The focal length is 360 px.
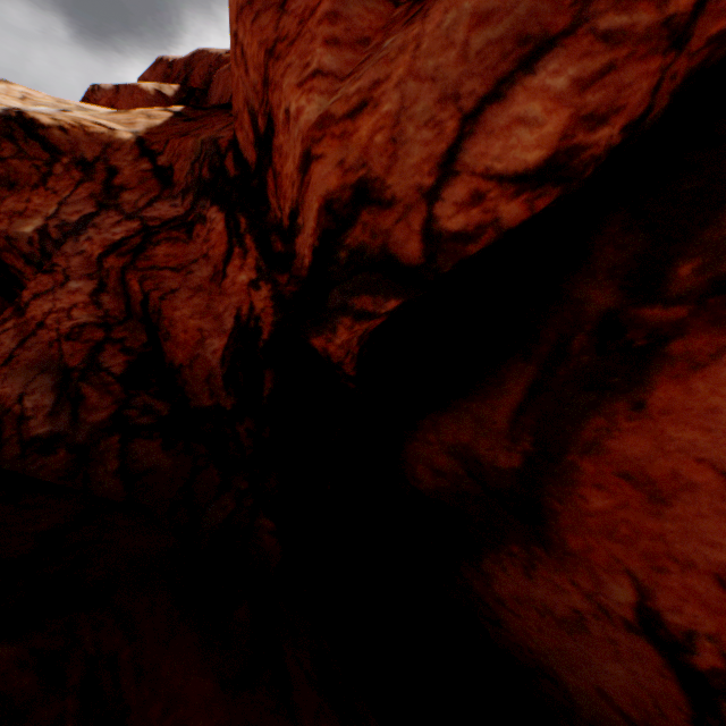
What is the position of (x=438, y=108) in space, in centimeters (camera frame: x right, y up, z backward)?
(73, 245, -350)

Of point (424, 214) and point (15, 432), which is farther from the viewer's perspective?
point (15, 432)

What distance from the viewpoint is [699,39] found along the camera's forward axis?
9.47ft

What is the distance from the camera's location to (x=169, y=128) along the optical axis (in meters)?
6.90

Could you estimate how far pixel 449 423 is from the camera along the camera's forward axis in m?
5.40

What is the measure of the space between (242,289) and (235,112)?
8.16ft

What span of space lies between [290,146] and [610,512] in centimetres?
544

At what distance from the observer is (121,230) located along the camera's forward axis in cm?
601

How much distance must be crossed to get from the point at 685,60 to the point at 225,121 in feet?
21.2

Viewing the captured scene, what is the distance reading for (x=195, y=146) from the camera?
593 centimetres

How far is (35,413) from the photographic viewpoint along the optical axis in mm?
5328

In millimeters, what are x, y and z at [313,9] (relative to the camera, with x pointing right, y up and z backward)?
(-517, 3704, -3805)

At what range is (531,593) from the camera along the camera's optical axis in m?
4.89

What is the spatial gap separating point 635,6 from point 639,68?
1.53 feet

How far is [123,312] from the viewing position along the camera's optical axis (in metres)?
5.93

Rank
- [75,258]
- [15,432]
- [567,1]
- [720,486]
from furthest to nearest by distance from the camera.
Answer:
[75,258]
[15,432]
[720,486]
[567,1]

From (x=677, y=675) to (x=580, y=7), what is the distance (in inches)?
250

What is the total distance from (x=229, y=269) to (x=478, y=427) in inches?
168

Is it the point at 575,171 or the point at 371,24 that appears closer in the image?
the point at 575,171

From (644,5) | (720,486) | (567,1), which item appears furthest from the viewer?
(720,486)

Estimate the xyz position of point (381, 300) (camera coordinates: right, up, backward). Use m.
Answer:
(0.22, 0.73, -4.21)

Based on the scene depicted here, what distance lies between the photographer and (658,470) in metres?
3.71

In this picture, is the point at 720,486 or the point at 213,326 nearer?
the point at 720,486
